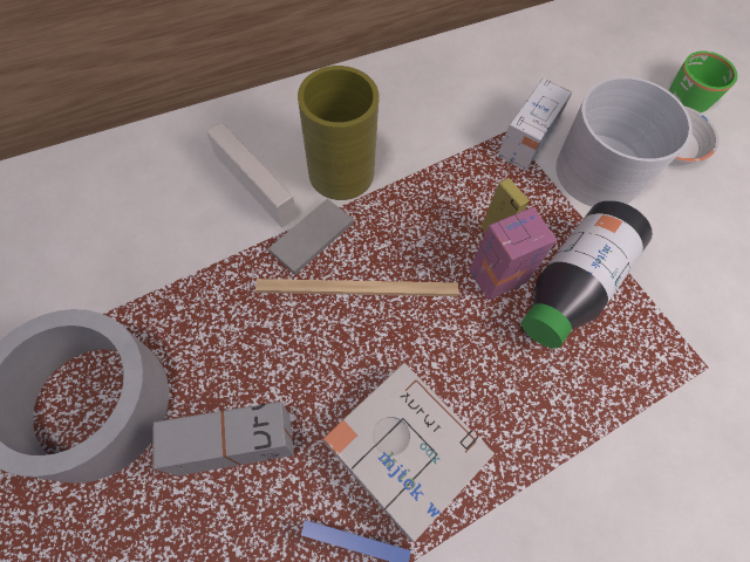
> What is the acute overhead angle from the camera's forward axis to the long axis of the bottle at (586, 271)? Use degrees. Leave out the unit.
35
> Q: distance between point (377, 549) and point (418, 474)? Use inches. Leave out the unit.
1.9
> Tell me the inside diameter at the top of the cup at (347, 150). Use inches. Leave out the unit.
1.9
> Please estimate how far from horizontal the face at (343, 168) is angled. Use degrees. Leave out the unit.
89
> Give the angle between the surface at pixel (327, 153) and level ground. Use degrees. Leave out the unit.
89
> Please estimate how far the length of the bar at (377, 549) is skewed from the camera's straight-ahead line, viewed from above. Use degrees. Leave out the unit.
80
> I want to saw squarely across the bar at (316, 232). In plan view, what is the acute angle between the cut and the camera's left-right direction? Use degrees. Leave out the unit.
39
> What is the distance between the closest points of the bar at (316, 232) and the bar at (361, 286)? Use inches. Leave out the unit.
0.2
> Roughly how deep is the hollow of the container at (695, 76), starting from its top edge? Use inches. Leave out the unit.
1.0
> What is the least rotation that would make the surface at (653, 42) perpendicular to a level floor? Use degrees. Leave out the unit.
90
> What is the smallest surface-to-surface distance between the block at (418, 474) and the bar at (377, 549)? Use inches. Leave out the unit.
0.2
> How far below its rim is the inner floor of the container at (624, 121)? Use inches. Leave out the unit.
2.3
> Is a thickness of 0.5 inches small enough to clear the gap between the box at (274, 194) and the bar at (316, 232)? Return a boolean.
False
